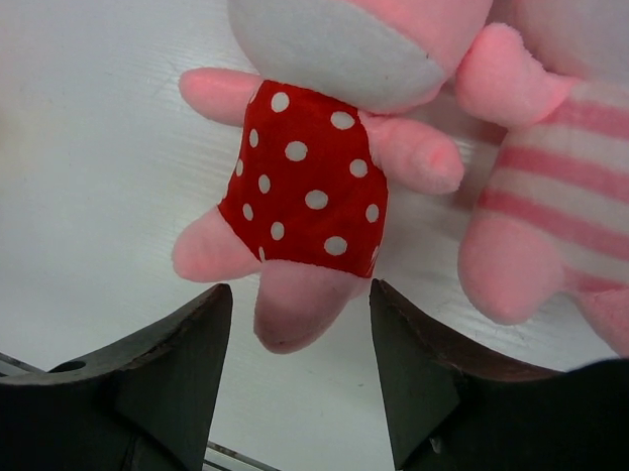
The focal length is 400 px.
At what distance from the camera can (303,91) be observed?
0.143 m

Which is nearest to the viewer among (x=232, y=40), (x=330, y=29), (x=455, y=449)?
(x=455, y=449)

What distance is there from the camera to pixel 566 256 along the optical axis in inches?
5.49

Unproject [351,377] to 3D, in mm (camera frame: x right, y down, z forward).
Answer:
(22, 83, 232)

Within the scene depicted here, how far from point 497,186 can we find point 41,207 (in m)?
0.271

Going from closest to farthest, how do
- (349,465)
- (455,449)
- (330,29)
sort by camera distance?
(455,449) < (330,29) < (349,465)

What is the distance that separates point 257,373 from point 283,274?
120mm

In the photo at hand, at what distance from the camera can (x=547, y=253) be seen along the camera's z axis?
0.140 metres

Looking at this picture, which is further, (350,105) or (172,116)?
(172,116)

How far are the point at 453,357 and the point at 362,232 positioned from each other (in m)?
0.080

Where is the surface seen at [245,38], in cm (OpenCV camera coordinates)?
(-2.5, -7.0, 14.3)

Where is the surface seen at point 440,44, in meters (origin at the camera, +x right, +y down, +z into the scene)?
(0.040, -0.060, 0.125)

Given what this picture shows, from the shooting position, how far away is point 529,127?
5.71 inches

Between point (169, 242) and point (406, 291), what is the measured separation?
14.4 cm

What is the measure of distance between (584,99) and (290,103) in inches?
3.97

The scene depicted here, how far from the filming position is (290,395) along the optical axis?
0.242 meters

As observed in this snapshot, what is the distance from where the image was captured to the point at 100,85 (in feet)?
0.776

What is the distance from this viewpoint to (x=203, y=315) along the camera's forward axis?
0.362 ft

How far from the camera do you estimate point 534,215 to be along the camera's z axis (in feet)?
0.463

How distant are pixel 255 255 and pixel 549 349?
16.1 centimetres

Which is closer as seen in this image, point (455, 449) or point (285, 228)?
point (455, 449)

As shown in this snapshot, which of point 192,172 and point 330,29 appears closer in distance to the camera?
point 330,29

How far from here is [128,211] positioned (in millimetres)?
246
